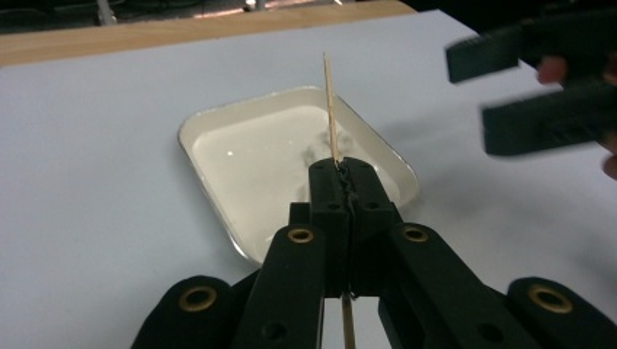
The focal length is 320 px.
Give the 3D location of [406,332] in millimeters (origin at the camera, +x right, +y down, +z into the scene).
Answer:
(20, 32, 64)

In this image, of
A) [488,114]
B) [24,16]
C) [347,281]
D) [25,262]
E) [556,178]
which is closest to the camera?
[347,281]

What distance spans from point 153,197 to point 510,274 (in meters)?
0.261

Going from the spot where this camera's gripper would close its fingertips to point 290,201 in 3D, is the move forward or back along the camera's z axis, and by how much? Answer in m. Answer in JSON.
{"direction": "forward", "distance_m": 0.122}

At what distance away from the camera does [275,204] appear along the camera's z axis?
23.1cm

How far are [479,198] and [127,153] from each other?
0.953 feet

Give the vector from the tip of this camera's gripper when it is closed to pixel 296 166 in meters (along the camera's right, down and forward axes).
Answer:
(-0.020, -0.014, 0.144)

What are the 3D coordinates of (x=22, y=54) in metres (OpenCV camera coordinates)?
(-0.298, -0.125, 0.327)

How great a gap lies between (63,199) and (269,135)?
15.5 cm

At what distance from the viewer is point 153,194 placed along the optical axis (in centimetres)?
22.2

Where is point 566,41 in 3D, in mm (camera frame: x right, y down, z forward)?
(133, -69, 162)

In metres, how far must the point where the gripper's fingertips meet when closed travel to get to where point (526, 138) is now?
0.079

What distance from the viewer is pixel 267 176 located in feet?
0.809

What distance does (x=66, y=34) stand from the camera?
36.5 cm

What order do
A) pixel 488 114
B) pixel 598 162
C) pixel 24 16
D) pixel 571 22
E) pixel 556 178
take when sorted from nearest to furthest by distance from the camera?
pixel 488 114 → pixel 571 22 → pixel 556 178 → pixel 598 162 → pixel 24 16

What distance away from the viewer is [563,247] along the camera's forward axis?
25.1cm

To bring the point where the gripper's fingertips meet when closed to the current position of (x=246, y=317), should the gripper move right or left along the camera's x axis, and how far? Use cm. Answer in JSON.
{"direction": "left", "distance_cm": 1.9}

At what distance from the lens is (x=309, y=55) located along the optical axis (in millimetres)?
377

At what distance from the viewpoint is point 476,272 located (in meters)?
0.224

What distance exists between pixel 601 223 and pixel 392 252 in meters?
0.318

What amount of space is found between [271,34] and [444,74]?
226mm

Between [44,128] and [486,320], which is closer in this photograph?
[486,320]

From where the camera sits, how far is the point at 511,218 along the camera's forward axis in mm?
263

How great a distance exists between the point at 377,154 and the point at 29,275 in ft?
0.813

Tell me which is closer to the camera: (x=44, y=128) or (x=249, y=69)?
(x=44, y=128)

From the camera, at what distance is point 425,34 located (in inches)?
18.71

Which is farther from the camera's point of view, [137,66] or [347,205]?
[137,66]
